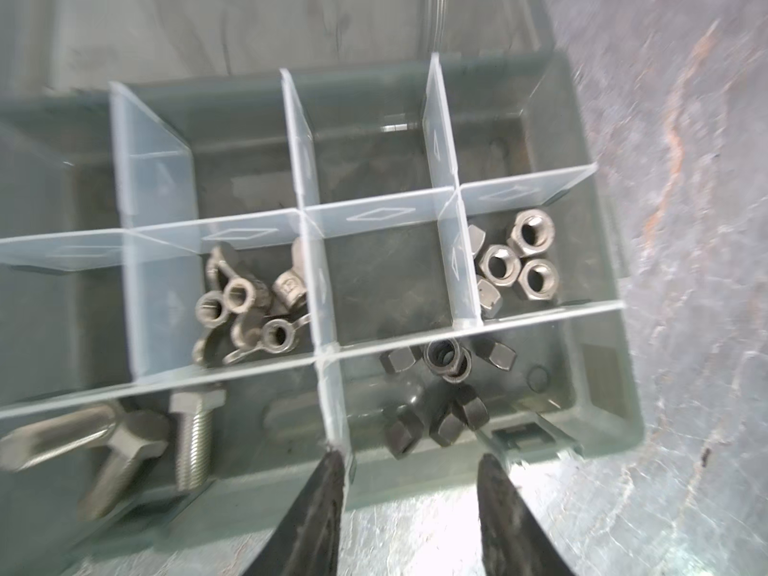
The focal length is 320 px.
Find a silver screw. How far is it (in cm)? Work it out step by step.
Location: (41, 440)
Endpoints: (53, 418), (63, 453)
Span in pixels = √((63 − 53)² + (453 − 418)²) = 36 px
Real span ≈ 1.6 cm
Depth = focal length × real span / span in pixels = 320 × 1.6 / 36 = 14.2 cm
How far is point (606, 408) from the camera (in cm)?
17.4
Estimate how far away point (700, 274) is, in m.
0.221
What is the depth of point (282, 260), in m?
0.192
